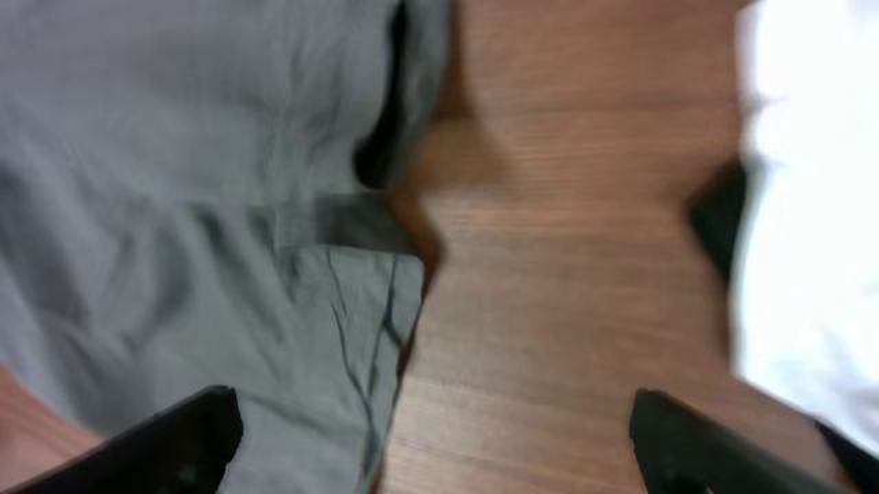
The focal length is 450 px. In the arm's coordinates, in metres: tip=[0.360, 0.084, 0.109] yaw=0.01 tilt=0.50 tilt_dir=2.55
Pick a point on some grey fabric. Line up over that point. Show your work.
Grey fabric: pixel (212, 266)
Spot straight below the gripper: (543, 286)
Gap right in the image ≈ -0.220 m
Gap up in the image ≈ -0.012 m (measured in the arm's xy plane; from this camera angle, the point appears above the landing spot)
Image right, in the arm's axes = (cos(yaw), sin(yaw)) = (cos(0.01), sin(0.01)) = (1.000, 0.010)
Image up, in the arm's axes = (-sin(yaw), cos(yaw)) = (-0.010, 1.000)
Move = gap right · image right + gap up · image up = -0.220 · (1.000, 0.010) + (-0.012) · (-0.010, 1.000) = (-0.220, -0.014) m
Goal = tip + move = (0.360, 0.084) + (-0.220, -0.014) = (0.140, 0.070) m
Length of the move = √((-0.220)² + (-0.014)²) = 0.220 m
Already lined up (within 0.02 m)? 0.220 ≥ 0.02, so no
